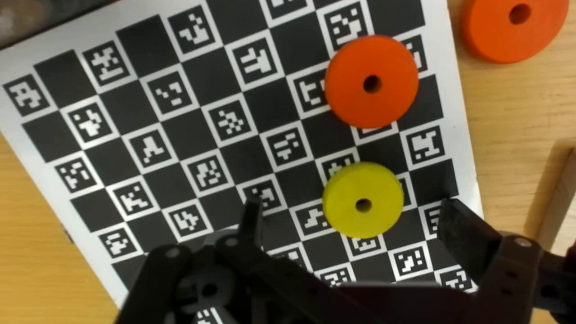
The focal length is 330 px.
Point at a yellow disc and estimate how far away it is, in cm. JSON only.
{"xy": [360, 185], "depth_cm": 14.8}
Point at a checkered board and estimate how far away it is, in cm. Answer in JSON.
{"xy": [193, 131], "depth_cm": 15.0}
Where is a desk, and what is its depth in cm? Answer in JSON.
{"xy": [499, 117], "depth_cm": 15.2}
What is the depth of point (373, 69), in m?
0.130
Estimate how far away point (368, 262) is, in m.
0.173
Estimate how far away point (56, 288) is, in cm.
21.1
